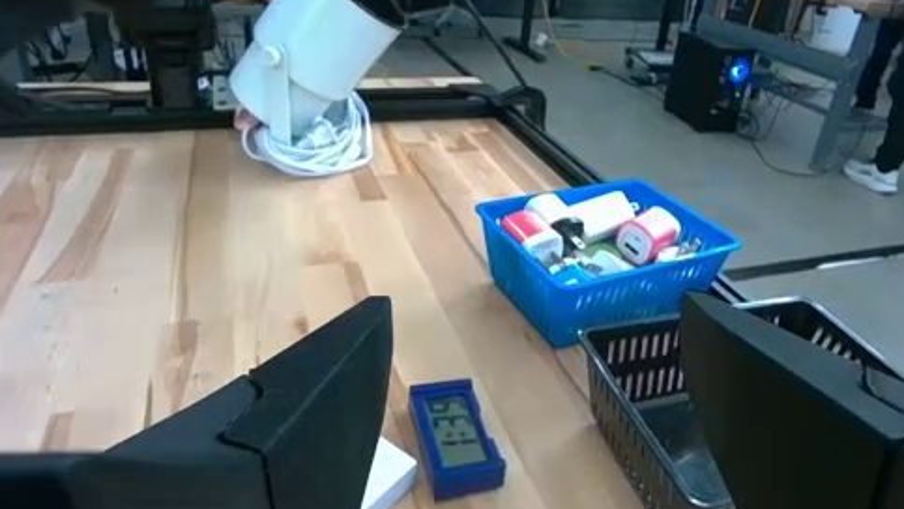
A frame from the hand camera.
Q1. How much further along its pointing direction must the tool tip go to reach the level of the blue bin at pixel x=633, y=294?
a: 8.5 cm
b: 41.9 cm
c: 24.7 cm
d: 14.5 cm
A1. c

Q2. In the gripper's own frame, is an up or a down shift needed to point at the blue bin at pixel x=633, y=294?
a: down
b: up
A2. a

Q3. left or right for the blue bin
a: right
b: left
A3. a

